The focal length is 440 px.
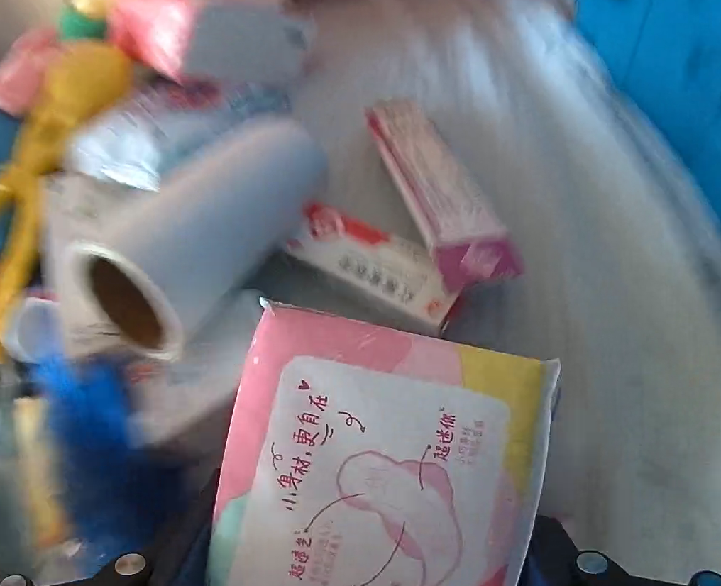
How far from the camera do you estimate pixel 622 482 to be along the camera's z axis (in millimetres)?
122

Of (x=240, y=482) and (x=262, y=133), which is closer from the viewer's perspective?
(x=240, y=482)

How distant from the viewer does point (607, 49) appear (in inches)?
7.31

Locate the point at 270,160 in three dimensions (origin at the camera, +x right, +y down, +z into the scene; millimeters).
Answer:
(-34, -51, 160)

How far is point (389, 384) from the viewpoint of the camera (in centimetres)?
8.6

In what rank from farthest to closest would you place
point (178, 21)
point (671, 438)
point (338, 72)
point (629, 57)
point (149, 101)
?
point (338, 72), point (149, 101), point (178, 21), point (629, 57), point (671, 438)

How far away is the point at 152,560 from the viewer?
6.8 cm

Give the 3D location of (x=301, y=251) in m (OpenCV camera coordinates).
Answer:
(-0.022, -0.016, 0.166)

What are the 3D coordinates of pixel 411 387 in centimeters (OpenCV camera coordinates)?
(1.0, 1.9, 8.5)

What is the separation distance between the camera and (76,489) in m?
0.131

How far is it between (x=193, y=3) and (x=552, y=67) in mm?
206

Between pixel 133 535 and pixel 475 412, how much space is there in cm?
12.8

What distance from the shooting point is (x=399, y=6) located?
0.291m

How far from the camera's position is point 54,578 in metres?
0.125

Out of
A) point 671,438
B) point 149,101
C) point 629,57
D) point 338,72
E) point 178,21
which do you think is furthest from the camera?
point 338,72

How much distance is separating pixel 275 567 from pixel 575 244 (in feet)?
0.531

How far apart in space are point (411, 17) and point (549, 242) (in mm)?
219

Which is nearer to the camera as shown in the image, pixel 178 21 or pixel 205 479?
pixel 205 479

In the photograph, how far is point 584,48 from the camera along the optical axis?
0.218 m

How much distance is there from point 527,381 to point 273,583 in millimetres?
66

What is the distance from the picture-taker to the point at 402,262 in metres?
0.162

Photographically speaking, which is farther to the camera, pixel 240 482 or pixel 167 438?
pixel 167 438

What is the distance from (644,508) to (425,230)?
4.94 inches
